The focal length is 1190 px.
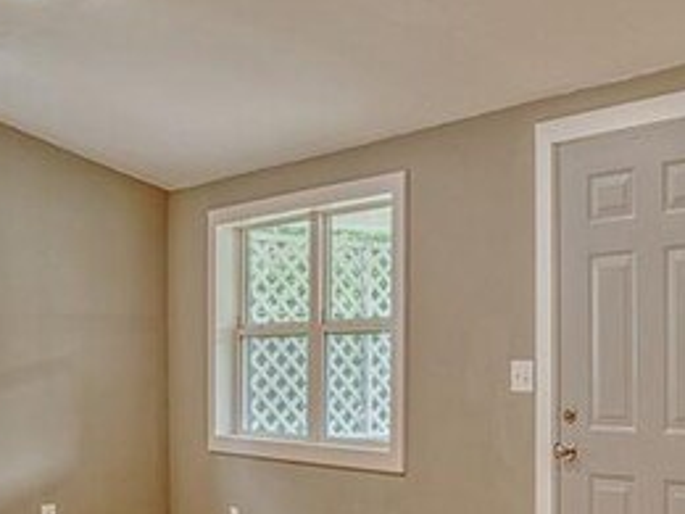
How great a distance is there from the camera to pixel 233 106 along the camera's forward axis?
18.2 ft

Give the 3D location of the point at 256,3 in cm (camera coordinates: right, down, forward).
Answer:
(-30, -90, 443)

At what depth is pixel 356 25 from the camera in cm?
444

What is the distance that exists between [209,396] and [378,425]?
145 centimetres

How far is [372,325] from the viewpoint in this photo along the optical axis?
18.4 feet

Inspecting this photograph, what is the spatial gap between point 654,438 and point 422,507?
53.4 inches

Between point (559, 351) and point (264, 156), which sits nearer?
point (559, 351)

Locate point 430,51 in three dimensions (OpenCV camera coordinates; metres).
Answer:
(0.34, -0.76, 4.52)

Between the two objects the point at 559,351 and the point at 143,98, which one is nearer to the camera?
the point at 559,351

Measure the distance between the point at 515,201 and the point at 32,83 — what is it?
2506 millimetres

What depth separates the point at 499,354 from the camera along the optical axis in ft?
15.8

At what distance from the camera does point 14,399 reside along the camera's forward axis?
6632 mm

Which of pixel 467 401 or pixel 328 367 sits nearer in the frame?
pixel 467 401

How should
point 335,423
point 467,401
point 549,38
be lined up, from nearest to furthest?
1. point 549,38
2. point 467,401
3. point 335,423

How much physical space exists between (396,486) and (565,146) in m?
1.76

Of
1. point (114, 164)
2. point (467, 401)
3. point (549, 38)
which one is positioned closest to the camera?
point (549, 38)

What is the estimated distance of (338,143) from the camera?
5704 millimetres

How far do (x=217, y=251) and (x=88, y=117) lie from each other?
3.35 ft

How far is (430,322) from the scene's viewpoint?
17.0 ft

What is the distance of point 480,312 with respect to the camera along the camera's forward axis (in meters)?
4.92

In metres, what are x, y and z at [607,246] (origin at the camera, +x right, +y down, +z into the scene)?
(0.98, -0.04, 4.35)

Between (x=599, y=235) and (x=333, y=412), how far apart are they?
2017mm

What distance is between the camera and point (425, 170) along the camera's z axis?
5.26 m
